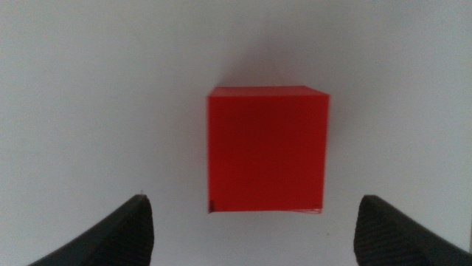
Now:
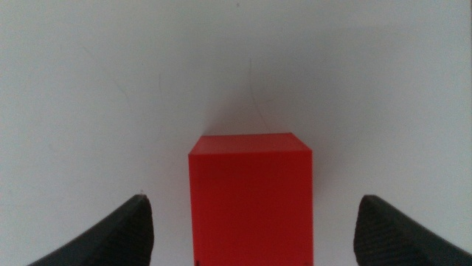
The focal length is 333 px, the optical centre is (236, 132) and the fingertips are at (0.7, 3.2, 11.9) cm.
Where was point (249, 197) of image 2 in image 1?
[264, 139]
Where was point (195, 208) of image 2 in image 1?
[211, 149]
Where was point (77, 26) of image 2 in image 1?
out of view
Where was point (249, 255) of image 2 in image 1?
[262, 194]
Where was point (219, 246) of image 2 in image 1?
[233, 186]
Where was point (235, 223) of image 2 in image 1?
[250, 163]
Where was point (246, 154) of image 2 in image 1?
[264, 98]
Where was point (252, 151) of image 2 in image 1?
[269, 96]
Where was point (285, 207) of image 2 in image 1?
[299, 149]
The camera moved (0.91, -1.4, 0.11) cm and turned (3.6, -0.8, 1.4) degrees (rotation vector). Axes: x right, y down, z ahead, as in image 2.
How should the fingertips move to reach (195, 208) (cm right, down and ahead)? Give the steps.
In image 1: (211, 149)
Lens distortion: small
With the camera's turn undone = (211, 149) rotated by (-3.6, 0.8, -1.4) degrees = (216, 171)
Shift in y = 171 - 208 = -37 px
Pixels from centre = 171 - 132 = 39 px
Depth = (focal length * move down - pixels from centre * move ahead) / shift = (333 * (-1.4) - 39 * 0.11) / (-37) = (-466.2 - 4.29) / (-37) = -470.49 / (-37) = 12.7 cm
Right of the camera = (x - centre x) * depth / focal length = (195 - 236) * 12.7 / 333 = -1.6 cm
Down from the camera = (y - centre y) * depth / focal length = (208 - 132) * 12.7 / 333 = 2.9 cm
From the fingertips = (right, down, depth) - fingertips = (-1.6, 2.9, 12.7) - (0.7, 3.2, 11.9) = (-2.3, -0.3, 0.8) cm
Between the fingers? maybe
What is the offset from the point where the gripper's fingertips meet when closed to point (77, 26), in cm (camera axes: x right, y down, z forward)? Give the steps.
In image 1: out of view, so can't triangulate
Depth by eye: about 16.3 cm
Right of the camera = (x - centre x) * depth / focal length = (77 - 236) * 16.3 / 333 = -7.8 cm
Down from the camera = (y - centre y) * depth / focal length = (26 - 132) * 16.3 / 333 = -5.2 cm
From the fingertips = (right, down, depth) - fingertips = (-7.8, -5.2, 16.3) - (0.7, 3.2, 11.9) = (-8.5, -8.4, 4.4) cm
Between the fingers? no
